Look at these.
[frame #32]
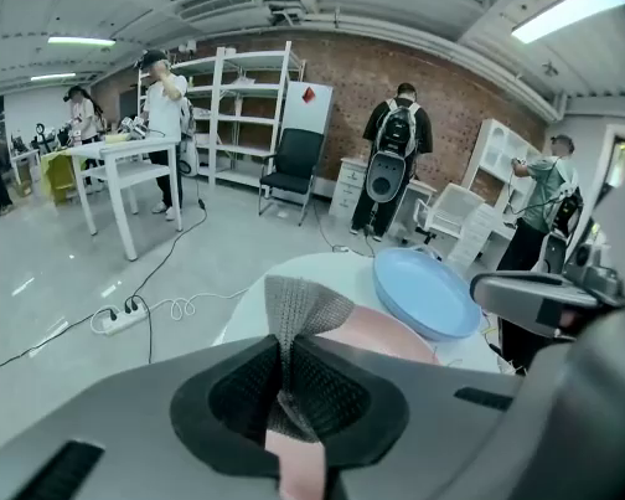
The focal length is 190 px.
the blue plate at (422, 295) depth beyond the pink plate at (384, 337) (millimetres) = 109
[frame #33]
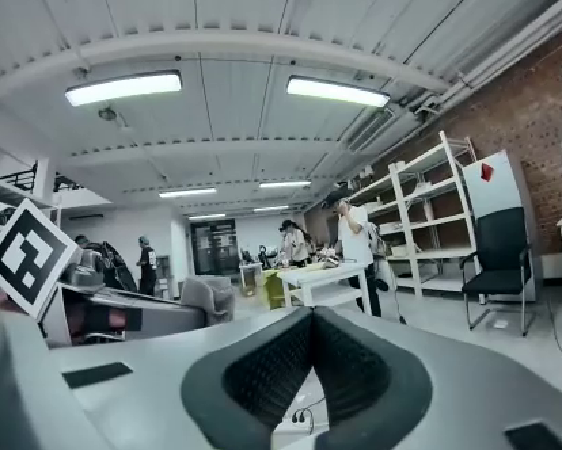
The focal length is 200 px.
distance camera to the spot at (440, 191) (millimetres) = 2226
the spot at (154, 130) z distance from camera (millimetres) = 2662
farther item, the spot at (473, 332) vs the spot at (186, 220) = spot at (186, 220)
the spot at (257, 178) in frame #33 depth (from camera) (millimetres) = 4983
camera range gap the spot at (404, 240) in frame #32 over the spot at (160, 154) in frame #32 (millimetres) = 1077
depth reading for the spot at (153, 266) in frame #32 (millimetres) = 1000
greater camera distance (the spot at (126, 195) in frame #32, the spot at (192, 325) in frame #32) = spot at (126, 195) in frame #32
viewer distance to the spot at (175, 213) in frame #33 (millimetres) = 5720
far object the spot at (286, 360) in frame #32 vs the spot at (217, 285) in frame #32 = spot at (217, 285) in frame #32
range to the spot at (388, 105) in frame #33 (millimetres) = 2375
